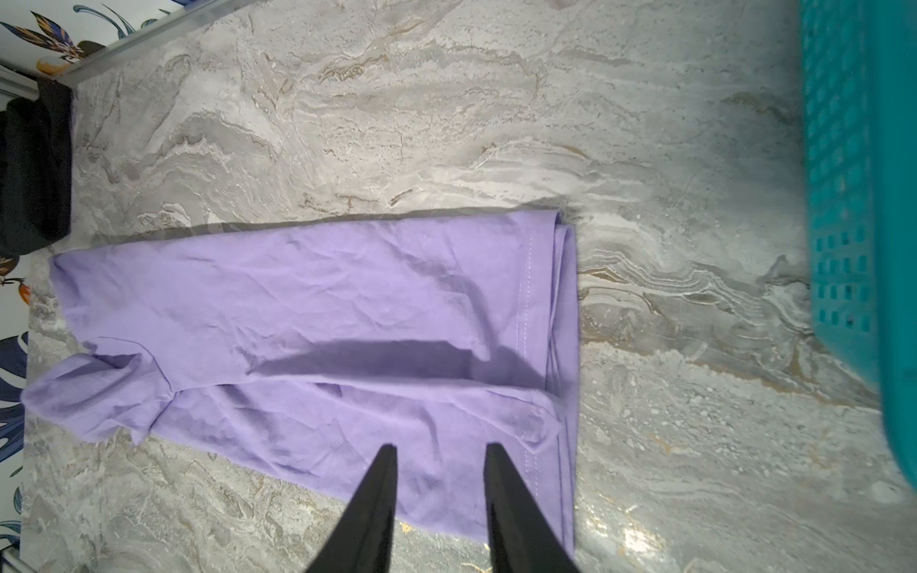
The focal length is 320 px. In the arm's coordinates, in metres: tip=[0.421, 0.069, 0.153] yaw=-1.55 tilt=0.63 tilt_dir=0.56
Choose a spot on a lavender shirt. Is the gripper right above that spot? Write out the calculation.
Lavender shirt: at (294, 347)
Going straight down, the gripper lands at: (515, 371)
Error right in the image ≈ -0.208 m
Error up in the image ≈ 0.004 m
Image right, in the arm's axes = (cos(yaw), sin(yaw)) = (cos(-1.55), sin(-1.55)) = (0.021, -1.000)
Image up, in the arm's axes = (-sin(yaw), cos(yaw)) = (1.000, 0.021)
Move = error right * image right + error up * image up = -0.208 * (0.021, -1.000) + 0.004 * (1.000, 0.021) = (0.000, 0.208) m
Target = tip + move = (0.421, 0.069) + (0.000, 0.208) = (0.421, 0.277) m
Distance to move = sqrt(0.000^2 + 0.208^2) = 0.208 m
Lined up (within 0.02 m)? 0.208 >= 0.02, so no
